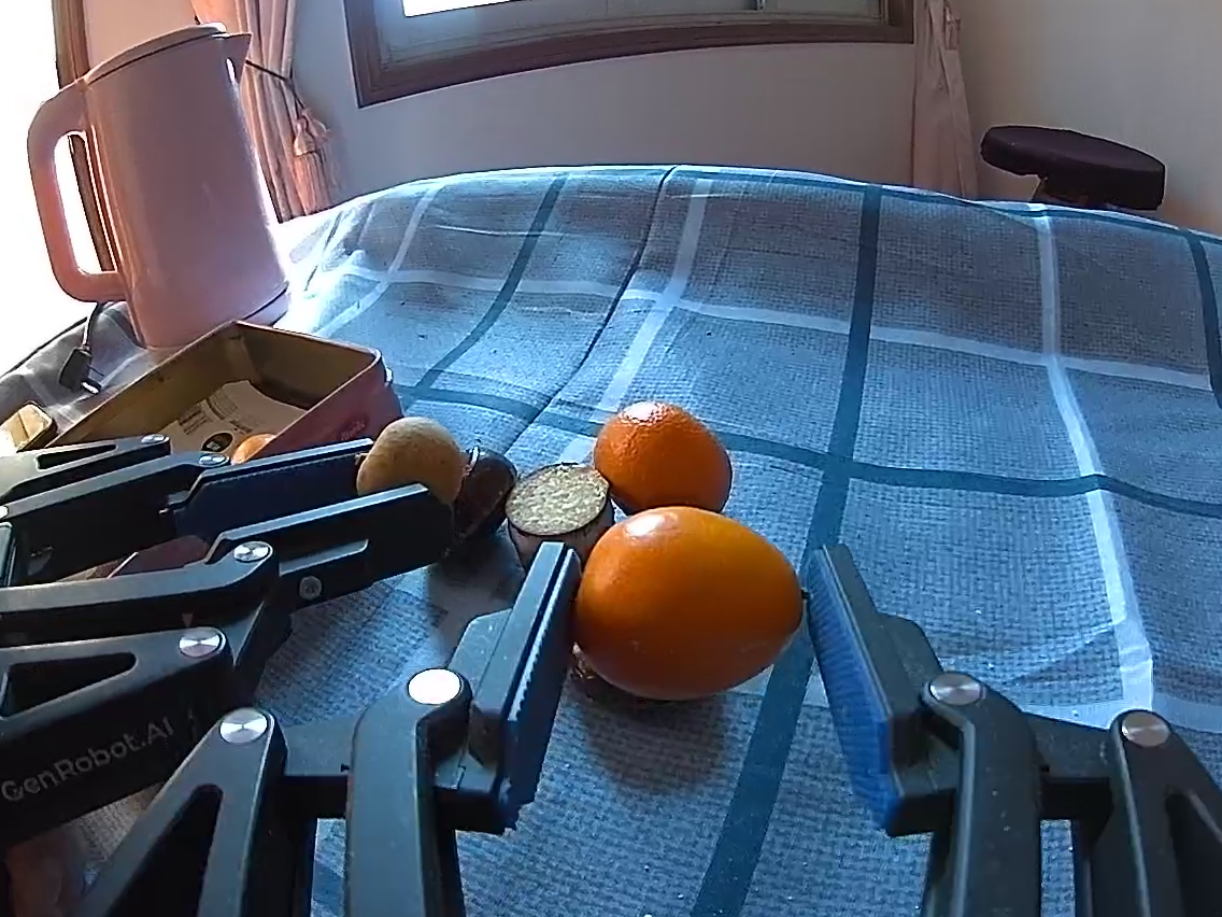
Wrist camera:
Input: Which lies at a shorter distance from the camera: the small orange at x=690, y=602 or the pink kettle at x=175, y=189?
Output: the small orange
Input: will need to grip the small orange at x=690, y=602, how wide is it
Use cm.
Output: 3.9 centimetres
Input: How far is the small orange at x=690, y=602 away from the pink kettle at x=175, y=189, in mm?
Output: 454 millimetres
